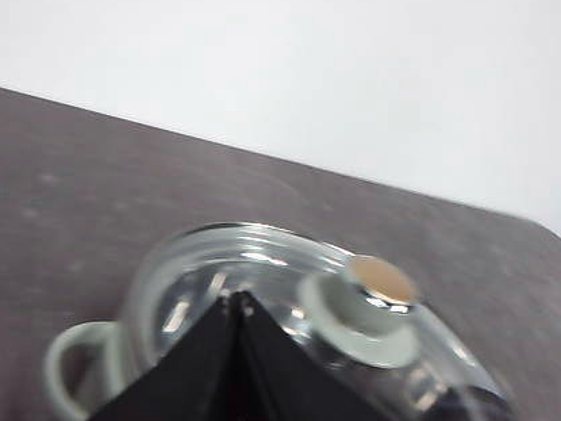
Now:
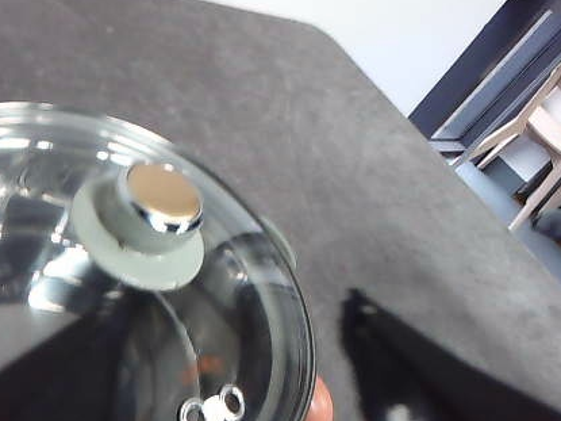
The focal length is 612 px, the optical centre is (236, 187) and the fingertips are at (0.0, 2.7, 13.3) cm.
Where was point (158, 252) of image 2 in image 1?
[375, 334]
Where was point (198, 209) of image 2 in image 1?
[411, 300]
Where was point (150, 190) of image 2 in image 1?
[371, 276]
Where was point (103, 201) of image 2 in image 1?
[330, 287]
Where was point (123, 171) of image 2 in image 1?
[350, 260]
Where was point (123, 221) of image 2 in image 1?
[347, 300]
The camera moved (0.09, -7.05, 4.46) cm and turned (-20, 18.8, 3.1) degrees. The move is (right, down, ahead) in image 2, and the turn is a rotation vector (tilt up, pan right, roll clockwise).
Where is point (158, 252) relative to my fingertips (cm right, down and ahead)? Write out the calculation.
Match in image 1: (375, 334)
Lens distortion: small
With the camera's turn undone = (375, 334) rotated by (20, -18.8, -3.1) degrees = (171, 113)
Disparity in y = 113 - 252 = -139 px
Pixels from centre = 113 - 187 = -74 px
Depth = (focal length · move down - pixels from centre · move ahead) / disparity = (612 · (-7.05) - (-74) · 4.46) / (-139) = (-4314.6 - (-330.04)) / (-139) = -3984.56 / (-139) = 28.7 cm
Right of the camera = (x - centre x) · depth / focal length = (158 - 236) · 28.7 / 612 = -3.7 cm
Down from the camera = (y - centre y) · depth / focal length = (252 - 187) · 28.7 / 612 = 3.0 cm
From the fingertips = (right, down, depth) - fingertips = (-3.7, 3.0, 28.7) - (0.0, 2.7, 13.3) = (-3.7, 0.3, 15.4) cm
Would closing now pinch that exact spot? no
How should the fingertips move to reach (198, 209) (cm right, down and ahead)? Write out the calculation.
Match in image 1: (411, 300)
Lens distortion: small
With the camera's turn undone = (411, 300) rotated by (20, -18.8, -3.1) degrees = (204, 78)
Disparity in y = 78 - 209 = -131 px
Pixels from centre = 78 - 187 = -109 px
Depth = (focal length · move down - pixels from centre · move ahead) / disparity = (612 · (-7.05) - (-109) · 4.46) / (-131) = (-4314.6 - (-486.14)) / (-131) = -3828.46 / (-131) = 29.2 cm
Right of the camera = (x - centre x) · depth / focal length = (198 - 236) · 29.2 / 612 = -1.8 cm
Down from the camera = (y - centre y) · depth / focal length = (209 - 187) · 29.2 / 612 = 1.0 cm
From the fingertips = (right, down, depth) - fingertips = (-1.8, 1.0, 29.2) - (0.0, 2.7, 13.3) = (-1.8, -1.7, 15.9) cm
Would closing now pinch that exact spot? no
